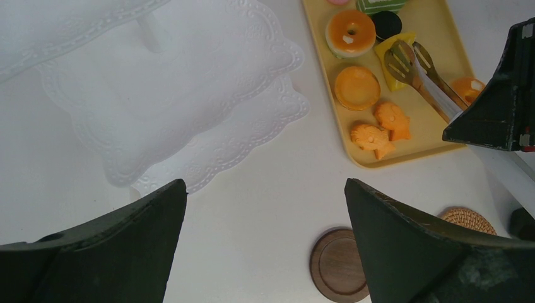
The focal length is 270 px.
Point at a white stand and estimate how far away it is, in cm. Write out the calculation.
Pixel: (156, 37)
Edges: (143, 37), (163, 28)
Size in the image = √((163 - 143)² + (37 - 28)²) = 22 px
Real size ≈ 1.9 cm
Distance from the camera = focal length × real size / size in the image = 270 × 1.9 / 22 = 23.3 cm
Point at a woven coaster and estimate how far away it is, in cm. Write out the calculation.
Pixel: (459, 216)
Edges: (445, 211), (492, 226)
Size in the image = √((492 - 445)² + (226 - 211)²) = 49 px
Real size ≈ 6.7 cm
Distance from the camera = focal length × real size / size in the image = 270 × 6.7 / 49 = 36.9 cm
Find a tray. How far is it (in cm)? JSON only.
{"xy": [424, 14], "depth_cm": 42.5}
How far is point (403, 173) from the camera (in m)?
0.377
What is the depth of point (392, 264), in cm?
9.4
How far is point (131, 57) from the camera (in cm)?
23.9
